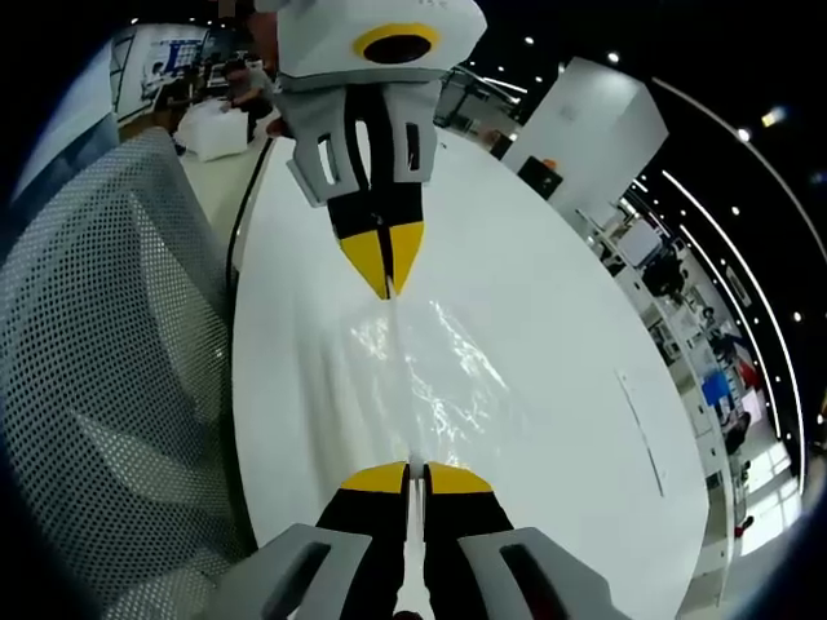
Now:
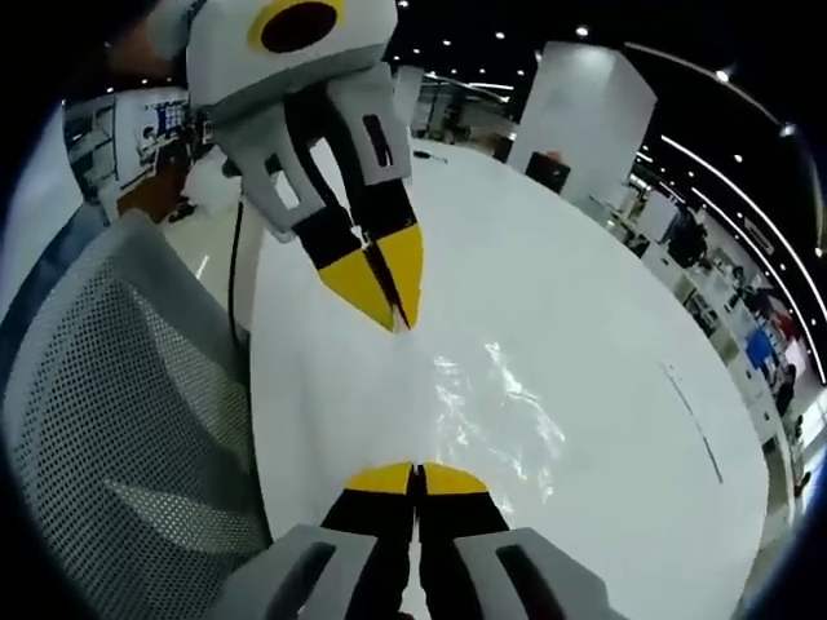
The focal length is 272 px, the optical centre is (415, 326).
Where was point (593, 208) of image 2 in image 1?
[578, 221]
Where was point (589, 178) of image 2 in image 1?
[580, 193]
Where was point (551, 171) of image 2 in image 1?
[543, 177]
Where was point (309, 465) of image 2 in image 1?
[287, 410]
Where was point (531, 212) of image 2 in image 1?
[518, 212]
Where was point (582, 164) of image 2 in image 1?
[575, 178]
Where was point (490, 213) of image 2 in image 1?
[480, 205]
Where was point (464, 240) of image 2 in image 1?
[452, 224]
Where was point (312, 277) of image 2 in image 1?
[306, 230]
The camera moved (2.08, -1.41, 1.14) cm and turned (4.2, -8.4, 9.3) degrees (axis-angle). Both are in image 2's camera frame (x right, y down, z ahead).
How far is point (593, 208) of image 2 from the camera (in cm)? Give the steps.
In image 1: (578, 221)
Lens distortion: too large to triangulate
Depth ≈ 196.3 cm
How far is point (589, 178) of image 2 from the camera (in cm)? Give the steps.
In image 1: (580, 193)
Lens distortion: too large to triangulate
Depth ≈ 183.4 cm
